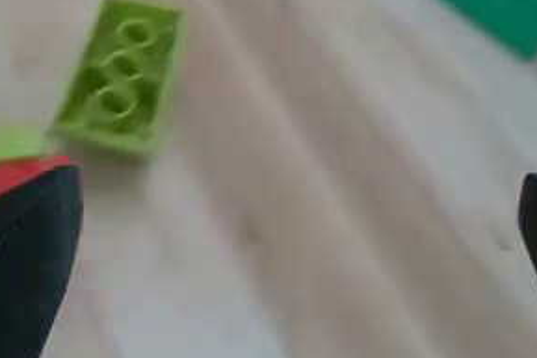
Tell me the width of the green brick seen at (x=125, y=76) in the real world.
About 3.2cm, judging by the image.

